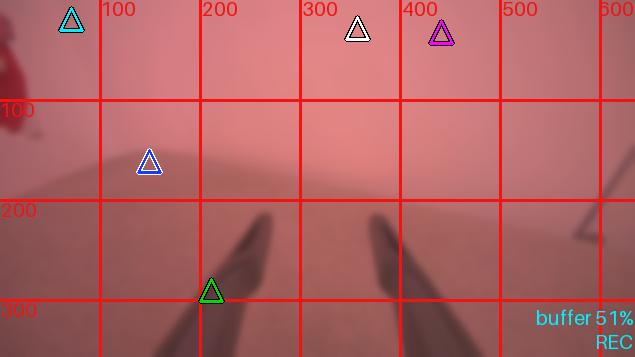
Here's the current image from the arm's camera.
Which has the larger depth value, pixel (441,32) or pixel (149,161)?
Pixel (149,161)
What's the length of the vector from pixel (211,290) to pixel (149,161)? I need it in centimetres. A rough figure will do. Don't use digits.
Fifty-five centimetres
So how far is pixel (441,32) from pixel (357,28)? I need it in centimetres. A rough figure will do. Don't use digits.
Thirteen centimetres
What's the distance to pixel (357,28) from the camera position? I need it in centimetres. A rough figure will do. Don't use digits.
Forty-one centimetres
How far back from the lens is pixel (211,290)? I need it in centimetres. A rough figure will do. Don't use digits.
Seven centimetres
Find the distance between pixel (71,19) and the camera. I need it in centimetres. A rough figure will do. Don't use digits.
Sixty-three centimetres
